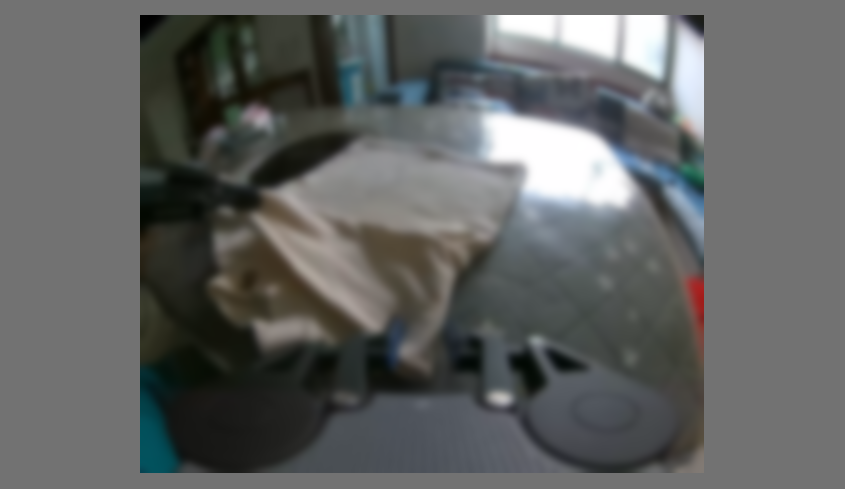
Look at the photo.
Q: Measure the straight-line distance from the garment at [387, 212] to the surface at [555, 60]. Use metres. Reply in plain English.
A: The estimated distance from the surface at [555, 60] to the garment at [387, 212] is 2.70 m.
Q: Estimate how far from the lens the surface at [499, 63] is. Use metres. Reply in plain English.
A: By my estimate, the surface at [499, 63] is 1.62 m from the camera.
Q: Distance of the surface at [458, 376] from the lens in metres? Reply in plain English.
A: The surface at [458, 376] is at a depth of 0.15 m.
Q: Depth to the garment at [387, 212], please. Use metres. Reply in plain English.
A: The scene depth at the garment at [387, 212] is 0.27 m.
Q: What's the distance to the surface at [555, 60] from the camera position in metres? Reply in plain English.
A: The distance between the lens and the surface at [555, 60] is 1.72 m.
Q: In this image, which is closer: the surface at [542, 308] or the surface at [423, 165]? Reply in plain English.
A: From the camera's viewpoint, the closer of the surface at [542, 308] and the surface at [423, 165] is the surface at [542, 308].
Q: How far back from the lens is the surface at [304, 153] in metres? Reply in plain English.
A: The distance from the camera to the surface at [304, 153] is 0.43 m.
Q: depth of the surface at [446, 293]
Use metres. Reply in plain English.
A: The camera's distance to the surface at [446, 293] comes out to 0.16 m.
